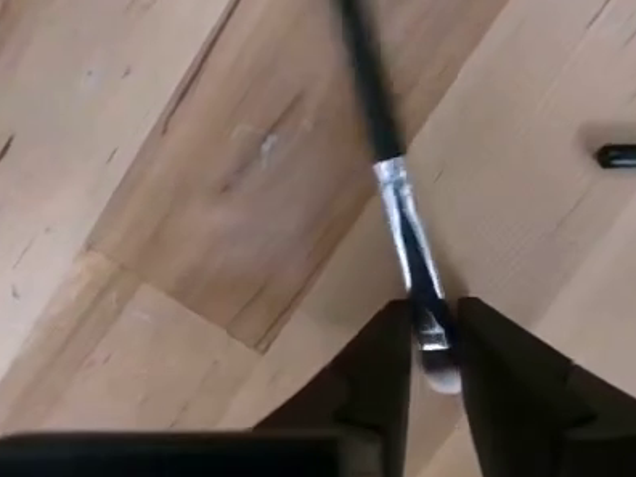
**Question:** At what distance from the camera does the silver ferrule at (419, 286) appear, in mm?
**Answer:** 99 mm.

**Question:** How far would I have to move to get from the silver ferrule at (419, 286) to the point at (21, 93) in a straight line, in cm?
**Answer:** 8.2 cm.

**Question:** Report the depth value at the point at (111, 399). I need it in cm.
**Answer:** 11.5 cm.

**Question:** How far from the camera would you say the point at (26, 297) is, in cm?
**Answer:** 11.2 cm.

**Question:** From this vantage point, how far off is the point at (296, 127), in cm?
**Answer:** 9.7 cm.

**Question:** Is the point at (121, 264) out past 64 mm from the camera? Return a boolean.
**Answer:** True

